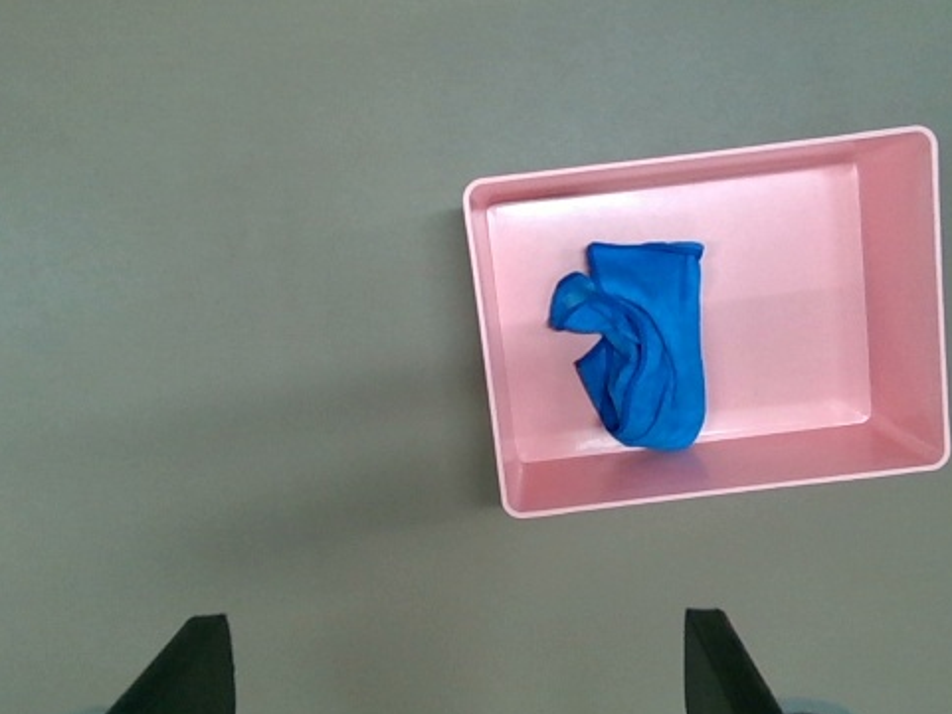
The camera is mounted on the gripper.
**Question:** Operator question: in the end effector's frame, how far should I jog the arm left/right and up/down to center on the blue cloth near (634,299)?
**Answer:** Go 11.0 centimetres to the right and 4.7 centimetres up.

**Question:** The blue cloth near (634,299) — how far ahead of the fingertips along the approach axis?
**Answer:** The blue cloth near (634,299) is 43.0 centimetres ahead.

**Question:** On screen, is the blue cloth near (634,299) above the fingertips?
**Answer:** Yes.

